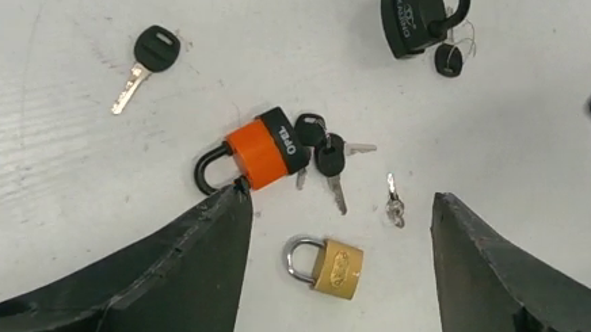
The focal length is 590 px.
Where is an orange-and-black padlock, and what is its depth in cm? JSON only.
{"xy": [267, 153], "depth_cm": 38.7}
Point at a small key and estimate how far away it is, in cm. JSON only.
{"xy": [156, 45], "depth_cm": 37.4}
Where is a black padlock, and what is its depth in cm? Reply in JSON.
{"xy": [415, 22], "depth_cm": 44.2}
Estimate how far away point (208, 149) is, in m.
0.39
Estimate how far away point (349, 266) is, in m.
0.42
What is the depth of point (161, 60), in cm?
37.6
